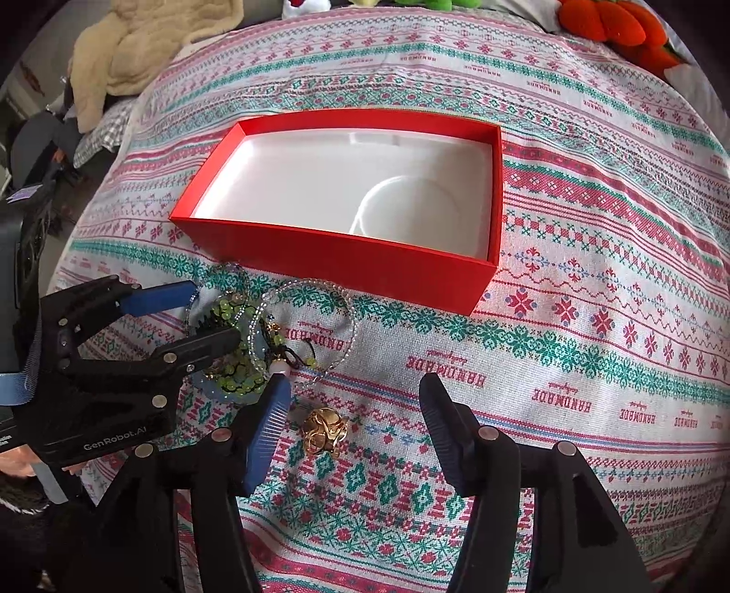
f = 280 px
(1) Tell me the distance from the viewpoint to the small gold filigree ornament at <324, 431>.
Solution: The camera is 139 millimeters from the small gold filigree ornament at <324, 431>.
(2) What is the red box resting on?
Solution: The red box is resting on a patterned cloth.
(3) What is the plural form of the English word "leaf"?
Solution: The plural of "leaf" is "leaves".
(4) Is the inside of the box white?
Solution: Yes, it is white.
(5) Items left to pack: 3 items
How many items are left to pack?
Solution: There are 3 items left to pack.
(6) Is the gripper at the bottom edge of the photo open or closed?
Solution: It is open.
